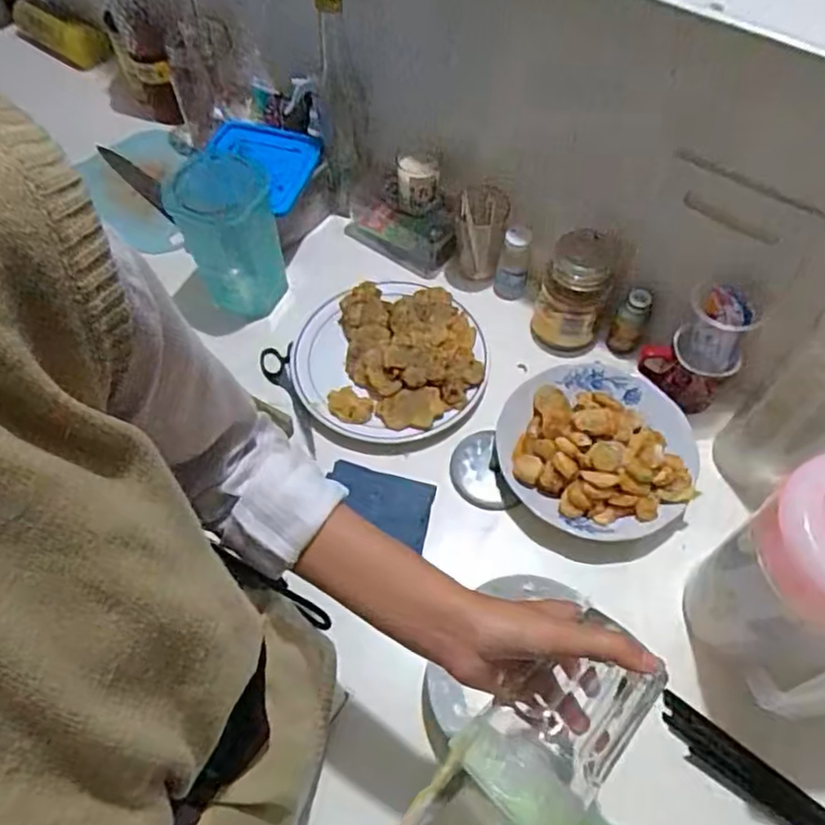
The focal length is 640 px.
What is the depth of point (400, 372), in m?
0.700
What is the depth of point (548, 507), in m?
0.631
